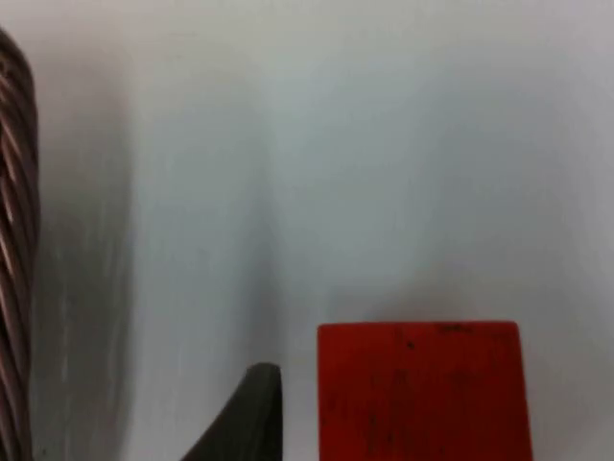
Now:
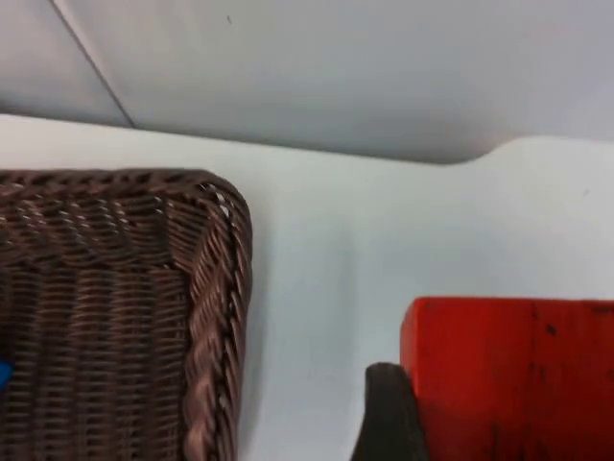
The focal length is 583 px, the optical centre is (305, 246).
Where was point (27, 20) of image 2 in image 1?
out of view
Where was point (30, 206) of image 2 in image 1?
out of view
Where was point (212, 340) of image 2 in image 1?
out of view
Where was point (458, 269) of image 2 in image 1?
[424, 140]
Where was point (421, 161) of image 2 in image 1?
out of view
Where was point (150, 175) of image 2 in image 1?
out of view
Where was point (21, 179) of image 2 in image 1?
out of view
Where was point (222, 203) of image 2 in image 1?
out of view
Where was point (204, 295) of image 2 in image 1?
out of view
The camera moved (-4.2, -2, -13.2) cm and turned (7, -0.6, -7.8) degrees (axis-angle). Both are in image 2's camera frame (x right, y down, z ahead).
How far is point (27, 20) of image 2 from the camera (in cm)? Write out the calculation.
In image 1: out of view, so can't triangulate
Depth by eye ≈ 36.6 cm
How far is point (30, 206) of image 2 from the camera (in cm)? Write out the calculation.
In image 1: out of view, so can't triangulate
Depth by eye ≈ 32.0 cm
